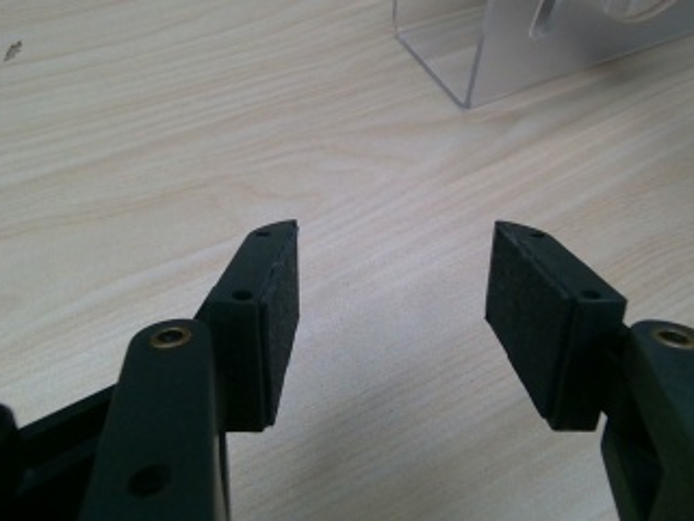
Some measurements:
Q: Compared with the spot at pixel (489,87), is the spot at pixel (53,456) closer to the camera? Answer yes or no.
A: yes
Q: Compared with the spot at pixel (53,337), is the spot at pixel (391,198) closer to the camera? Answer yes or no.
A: no
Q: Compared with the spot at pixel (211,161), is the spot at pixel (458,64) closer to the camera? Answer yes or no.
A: no
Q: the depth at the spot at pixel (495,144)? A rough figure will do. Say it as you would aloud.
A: nineteen centimetres
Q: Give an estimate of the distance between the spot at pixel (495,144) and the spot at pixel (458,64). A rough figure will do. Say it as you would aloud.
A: five centimetres
